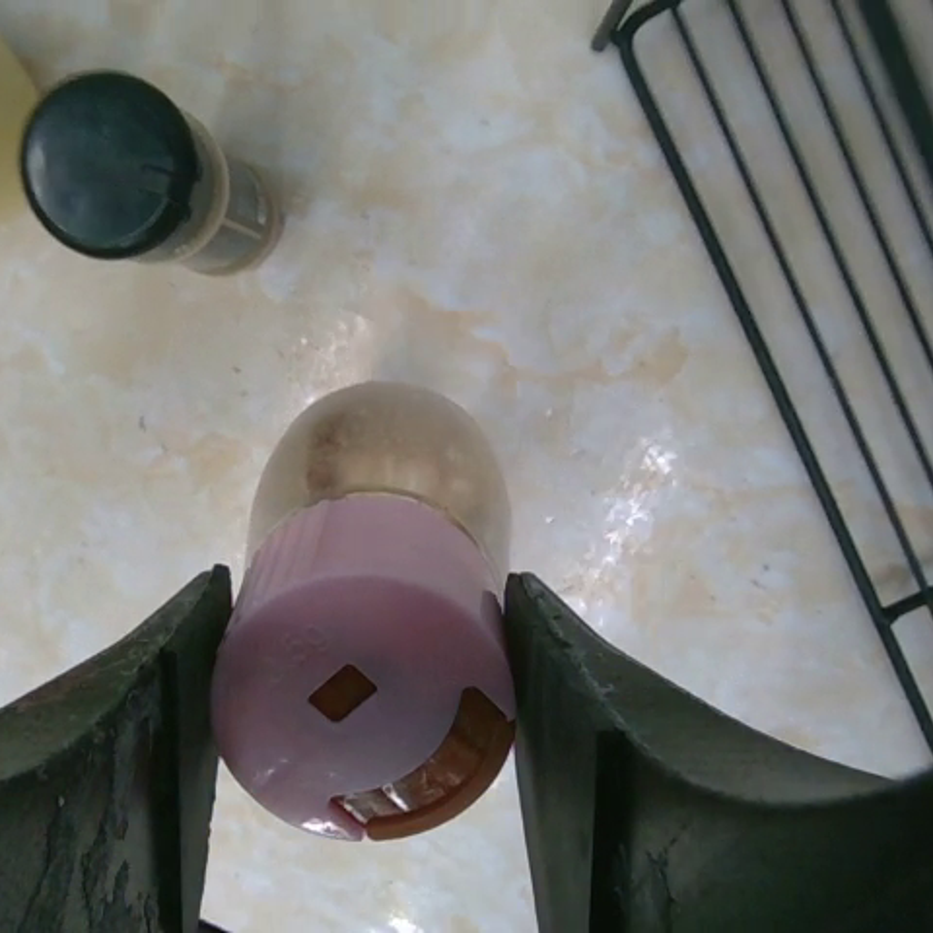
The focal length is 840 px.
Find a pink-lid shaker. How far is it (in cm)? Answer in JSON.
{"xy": [360, 691], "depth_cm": 12.1}
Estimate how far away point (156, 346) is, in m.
0.299
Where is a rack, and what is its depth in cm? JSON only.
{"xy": [916, 146], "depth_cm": 26.8}
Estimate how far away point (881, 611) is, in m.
0.286
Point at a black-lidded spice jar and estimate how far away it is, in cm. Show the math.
Position in the image: (142, 195)
Edge pixels: (89, 255), (198, 123)
Apparent size = sqrt((198 - 89)**2 + (255 - 123)**2) = 171 px
Physical size ~ 3.9 cm
Distance from the camera = focal length * physical size / apparent size = 840 * 3.9 / 171 = 19.2 cm
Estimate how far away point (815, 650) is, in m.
0.303
